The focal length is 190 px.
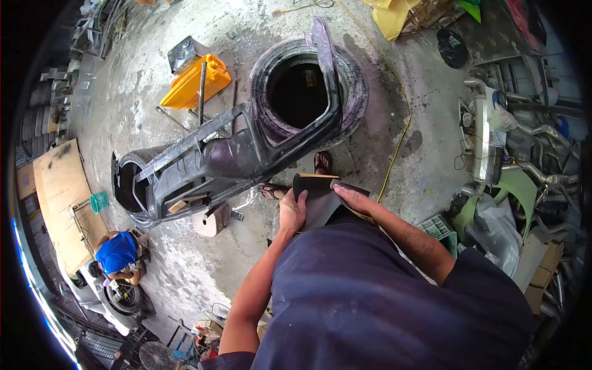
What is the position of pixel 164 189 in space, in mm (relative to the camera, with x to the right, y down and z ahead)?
(-667, 28, 717)

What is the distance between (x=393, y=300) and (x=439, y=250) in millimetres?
249

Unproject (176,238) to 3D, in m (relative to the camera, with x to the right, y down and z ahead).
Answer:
(-1.373, 0.585, 1.627)

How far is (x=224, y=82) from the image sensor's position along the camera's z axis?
1107mm

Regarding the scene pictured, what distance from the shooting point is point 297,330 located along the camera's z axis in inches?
7.69

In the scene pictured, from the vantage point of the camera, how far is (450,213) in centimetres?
138.4

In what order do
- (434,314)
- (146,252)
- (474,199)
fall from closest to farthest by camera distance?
(434,314) → (474,199) → (146,252)

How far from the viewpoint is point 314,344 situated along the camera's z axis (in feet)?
0.54

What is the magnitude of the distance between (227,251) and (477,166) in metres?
2.39

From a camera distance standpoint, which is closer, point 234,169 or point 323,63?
point 323,63

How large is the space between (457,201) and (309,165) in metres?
1.46

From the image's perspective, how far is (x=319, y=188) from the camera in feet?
1.84

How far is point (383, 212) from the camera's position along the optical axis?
17.39 inches

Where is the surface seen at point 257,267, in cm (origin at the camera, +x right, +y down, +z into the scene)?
(-10.7, 18.6, 38.7)

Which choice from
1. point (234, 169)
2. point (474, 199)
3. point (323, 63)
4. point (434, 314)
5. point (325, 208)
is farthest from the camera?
point (474, 199)

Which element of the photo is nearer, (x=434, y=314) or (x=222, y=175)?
(x=434, y=314)

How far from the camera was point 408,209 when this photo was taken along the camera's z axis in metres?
1.44

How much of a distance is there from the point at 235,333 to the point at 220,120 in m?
0.71

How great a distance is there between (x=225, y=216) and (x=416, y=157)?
1685mm

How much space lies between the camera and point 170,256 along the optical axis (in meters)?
1.73

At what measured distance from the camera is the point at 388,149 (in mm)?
1320

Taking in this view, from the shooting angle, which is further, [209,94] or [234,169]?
[209,94]

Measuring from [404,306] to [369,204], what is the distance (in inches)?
13.02
